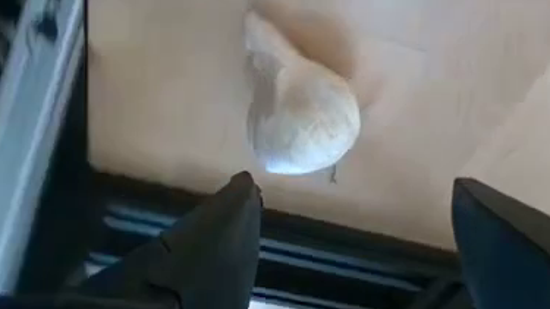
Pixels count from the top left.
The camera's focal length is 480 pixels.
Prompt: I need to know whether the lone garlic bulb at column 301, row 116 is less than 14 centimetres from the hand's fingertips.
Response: Yes

